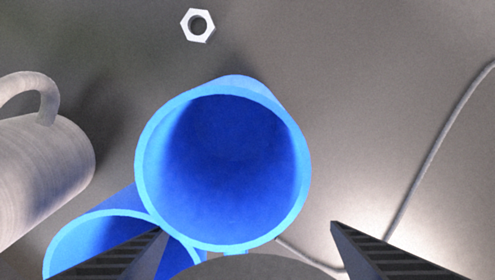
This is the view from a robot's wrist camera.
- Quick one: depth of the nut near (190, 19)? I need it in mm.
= 197
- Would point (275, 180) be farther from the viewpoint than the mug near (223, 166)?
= No.
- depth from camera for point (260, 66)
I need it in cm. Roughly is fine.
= 21
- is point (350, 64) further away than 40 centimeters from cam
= No.
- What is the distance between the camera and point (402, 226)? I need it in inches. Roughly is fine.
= 9
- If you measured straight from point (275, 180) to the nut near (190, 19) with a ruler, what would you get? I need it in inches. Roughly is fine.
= 5
